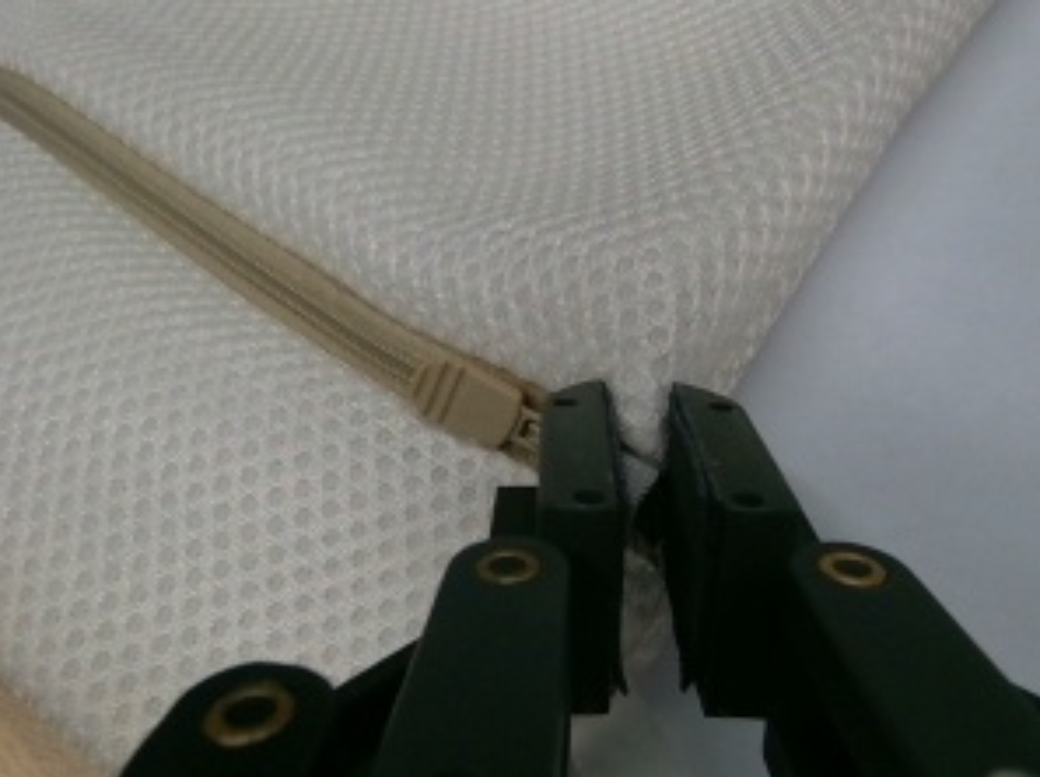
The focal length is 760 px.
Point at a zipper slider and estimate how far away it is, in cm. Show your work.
Position in the image: (463, 397)
Edges: (467, 439), (491, 377)
Span in pixels = √((491 − 467)² + (439 − 377)²) = 66 px
True span ≈ 1.0 cm
Depth = focal length × true span / span in pixels = 760 × 1.0 / 66 = 11.5 cm
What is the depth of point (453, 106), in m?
0.171
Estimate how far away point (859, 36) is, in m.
0.149
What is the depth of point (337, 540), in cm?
11.5
